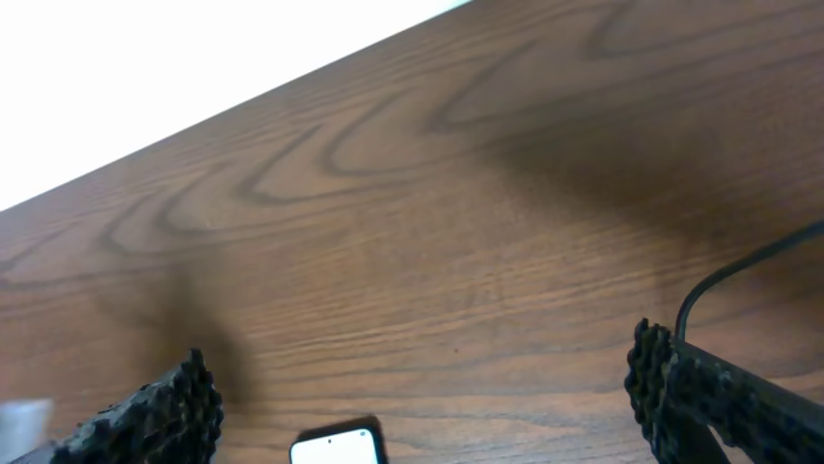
Question: Tell me whether the hand should shift up or down, as the wrist camera sees it, to point at the phone.
Answer: down

Question: Could you work out how far sideways the hand has to go to line up with the phone (metres)? No need to be exact.
Answer: left 0.05

Question: How far forward until the jaws are level with the phone (metres)? No need to be exact. Number only.
Answer: 0.14

